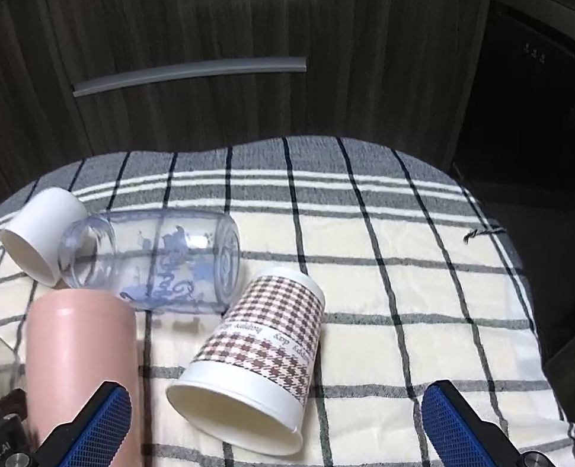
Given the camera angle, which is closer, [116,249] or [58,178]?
[116,249]

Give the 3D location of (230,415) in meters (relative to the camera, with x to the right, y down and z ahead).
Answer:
(-0.030, 0.094, 0.172)

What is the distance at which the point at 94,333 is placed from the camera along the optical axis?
0.172 m

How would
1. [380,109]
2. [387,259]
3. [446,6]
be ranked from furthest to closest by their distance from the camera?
[380,109], [446,6], [387,259]

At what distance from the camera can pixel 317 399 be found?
0.686 ft

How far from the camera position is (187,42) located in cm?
75.1

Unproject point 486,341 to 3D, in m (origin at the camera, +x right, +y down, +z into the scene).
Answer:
(0.149, 0.076, 0.234)

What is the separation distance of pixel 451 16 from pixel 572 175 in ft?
1.568

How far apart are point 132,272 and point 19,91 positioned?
940 mm

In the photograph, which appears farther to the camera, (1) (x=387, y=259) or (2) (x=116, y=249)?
(1) (x=387, y=259)

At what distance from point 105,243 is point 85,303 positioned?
2.28 inches

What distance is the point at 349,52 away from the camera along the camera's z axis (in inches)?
30.76

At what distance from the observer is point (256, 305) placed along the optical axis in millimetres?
193

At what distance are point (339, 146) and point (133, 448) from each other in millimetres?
359

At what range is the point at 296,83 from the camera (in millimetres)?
843

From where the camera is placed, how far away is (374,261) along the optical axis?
288 millimetres

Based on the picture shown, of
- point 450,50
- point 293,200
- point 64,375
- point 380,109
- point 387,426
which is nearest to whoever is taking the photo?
point 64,375

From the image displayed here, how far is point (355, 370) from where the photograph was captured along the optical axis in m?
0.223

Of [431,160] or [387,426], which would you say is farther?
[431,160]

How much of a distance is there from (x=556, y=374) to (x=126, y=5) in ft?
3.760

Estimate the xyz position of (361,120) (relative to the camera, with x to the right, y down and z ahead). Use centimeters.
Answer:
(19.4, -29.9, 91.3)

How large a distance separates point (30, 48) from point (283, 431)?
102.9 cm

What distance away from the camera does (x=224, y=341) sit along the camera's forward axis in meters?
0.172
